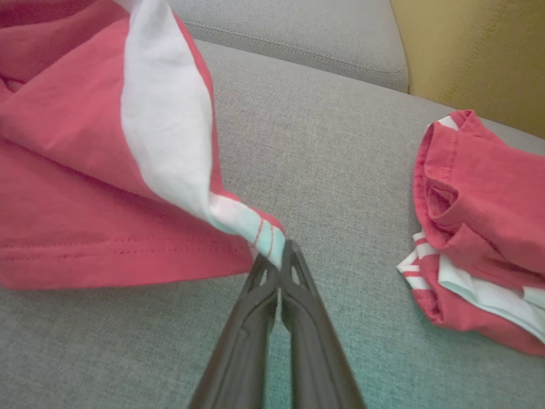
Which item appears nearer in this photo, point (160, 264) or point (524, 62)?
point (160, 264)

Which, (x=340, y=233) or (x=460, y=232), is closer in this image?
(x=460, y=232)

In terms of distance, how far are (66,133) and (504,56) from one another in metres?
0.519

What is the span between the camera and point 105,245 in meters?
0.112

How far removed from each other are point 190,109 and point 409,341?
13.9 cm

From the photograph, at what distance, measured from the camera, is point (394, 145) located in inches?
9.10

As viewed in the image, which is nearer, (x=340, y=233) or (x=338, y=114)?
(x=340, y=233)

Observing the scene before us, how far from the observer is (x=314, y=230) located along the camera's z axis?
0.521 feet

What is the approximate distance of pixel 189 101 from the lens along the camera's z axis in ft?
0.354

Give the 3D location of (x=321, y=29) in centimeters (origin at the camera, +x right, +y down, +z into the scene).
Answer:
(8.7, -31.2, 52.1)

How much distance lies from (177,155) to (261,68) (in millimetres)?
244

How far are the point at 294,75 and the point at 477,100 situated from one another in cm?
31.7

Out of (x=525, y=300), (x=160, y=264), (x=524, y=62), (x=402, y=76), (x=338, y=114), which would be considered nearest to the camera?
(x=160, y=264)

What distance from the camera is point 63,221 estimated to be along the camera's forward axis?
113 mm

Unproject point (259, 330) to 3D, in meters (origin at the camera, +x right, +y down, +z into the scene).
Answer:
(-0.003, 0.031, 0.067)

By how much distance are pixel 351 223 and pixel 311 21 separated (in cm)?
50.3

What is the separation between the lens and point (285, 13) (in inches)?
21.05

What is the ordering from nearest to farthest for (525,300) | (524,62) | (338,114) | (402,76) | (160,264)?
(160,264) → (525,300) → (338,114) → (524,62) → (402,76)

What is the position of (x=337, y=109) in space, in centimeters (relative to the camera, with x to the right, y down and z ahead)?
(5.9, -8.5, 25.9)

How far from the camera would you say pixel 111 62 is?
0.127m

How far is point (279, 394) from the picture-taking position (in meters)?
0.105

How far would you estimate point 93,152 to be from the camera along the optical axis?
10.8 centimetres

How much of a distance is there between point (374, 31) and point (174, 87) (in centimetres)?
61.9
